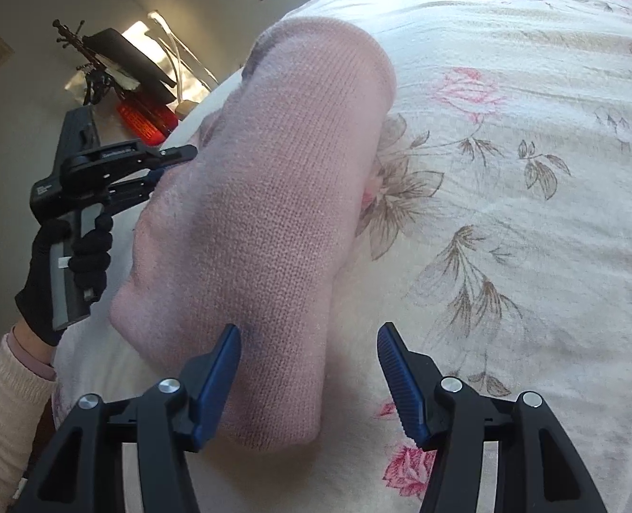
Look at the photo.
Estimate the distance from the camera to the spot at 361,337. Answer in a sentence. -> The spot at 361,337 lies at roughly 153 mm from the camera.
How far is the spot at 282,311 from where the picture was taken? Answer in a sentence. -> In camera coordinates, the spot at 282,311 has a depth of 128 mm.
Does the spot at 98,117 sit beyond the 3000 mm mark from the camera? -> nope
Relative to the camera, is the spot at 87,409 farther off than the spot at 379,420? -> nope
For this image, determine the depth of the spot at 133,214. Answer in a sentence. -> From where the picture was taken, the spot at 133,214 is about 421 mm away.
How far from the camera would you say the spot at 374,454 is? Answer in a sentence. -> The distance between the lens and the spot at 374,454 is 120 mm.
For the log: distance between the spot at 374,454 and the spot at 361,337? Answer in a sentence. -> The distance from the spot at 374,454 to the spot at 361,337 is 65 mm.
